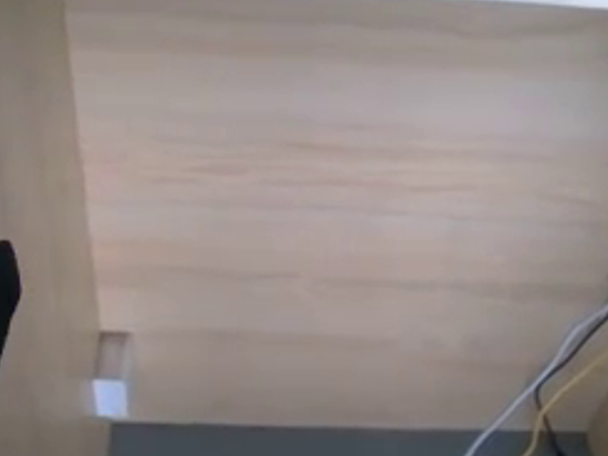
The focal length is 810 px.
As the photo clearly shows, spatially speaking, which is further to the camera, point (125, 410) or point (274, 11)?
point (125, 410)

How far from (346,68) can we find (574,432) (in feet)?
2.556

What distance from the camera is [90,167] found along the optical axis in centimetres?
92.2

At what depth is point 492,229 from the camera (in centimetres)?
103.7

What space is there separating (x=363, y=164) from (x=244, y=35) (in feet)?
0.693

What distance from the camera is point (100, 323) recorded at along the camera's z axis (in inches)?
43.23

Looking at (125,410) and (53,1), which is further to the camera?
(125,410)

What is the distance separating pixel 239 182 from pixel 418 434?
57.5cm

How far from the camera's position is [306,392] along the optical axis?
1236mm

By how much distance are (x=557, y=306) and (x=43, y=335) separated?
0.711 m

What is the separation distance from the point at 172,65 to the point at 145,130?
0.282ft

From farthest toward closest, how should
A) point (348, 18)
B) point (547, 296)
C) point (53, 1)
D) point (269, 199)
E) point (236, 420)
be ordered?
point (236, 420) > point (547, 296) > point (269, 199) > point (348, 18) > point (53, 1)

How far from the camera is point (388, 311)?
1.124 m

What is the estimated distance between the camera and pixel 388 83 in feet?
2.901

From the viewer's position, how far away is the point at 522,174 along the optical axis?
38.63 inches

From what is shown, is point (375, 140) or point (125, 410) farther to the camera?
point (125, 410)

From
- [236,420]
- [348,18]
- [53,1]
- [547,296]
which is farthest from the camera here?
[236,420]

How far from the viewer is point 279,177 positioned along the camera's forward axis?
0.956 metres

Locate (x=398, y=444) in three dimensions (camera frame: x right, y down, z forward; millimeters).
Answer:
(153, 345, 1283)

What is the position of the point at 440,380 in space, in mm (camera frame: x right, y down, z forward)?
(210, 234, 1239)

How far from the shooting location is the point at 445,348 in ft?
3.881

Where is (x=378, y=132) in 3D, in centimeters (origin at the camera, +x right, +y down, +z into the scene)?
(8.5, -10.2, 92.7)

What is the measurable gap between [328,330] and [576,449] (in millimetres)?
476
